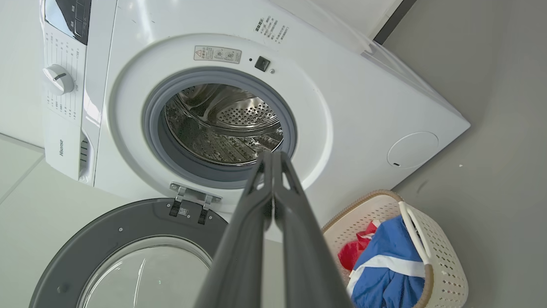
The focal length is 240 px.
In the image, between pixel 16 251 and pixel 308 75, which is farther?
pixel 16 251

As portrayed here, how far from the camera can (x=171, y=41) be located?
0.394 m

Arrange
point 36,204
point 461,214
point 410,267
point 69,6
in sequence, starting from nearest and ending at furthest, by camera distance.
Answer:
point 69,6 → point 410,267 → point 461,214 → point 36,204

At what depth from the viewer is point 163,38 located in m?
0.377

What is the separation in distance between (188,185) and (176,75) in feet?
1.025

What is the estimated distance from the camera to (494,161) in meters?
0.478

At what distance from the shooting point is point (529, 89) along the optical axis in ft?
1.499

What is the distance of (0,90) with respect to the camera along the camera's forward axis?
3.147 ft

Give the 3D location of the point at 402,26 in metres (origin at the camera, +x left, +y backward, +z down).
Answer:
(-0.476, -0.880, -0.469)

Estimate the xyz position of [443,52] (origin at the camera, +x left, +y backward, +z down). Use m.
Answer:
(-0.482, -0.678, -0.289)

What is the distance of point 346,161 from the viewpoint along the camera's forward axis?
1.865 ft

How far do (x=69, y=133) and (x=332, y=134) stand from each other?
1.885ft

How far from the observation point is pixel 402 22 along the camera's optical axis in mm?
888

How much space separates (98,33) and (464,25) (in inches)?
33.79

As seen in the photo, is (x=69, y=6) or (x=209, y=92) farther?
(x=209, y=92)

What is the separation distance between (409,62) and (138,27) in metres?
0.788

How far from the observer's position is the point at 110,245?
0.525 m
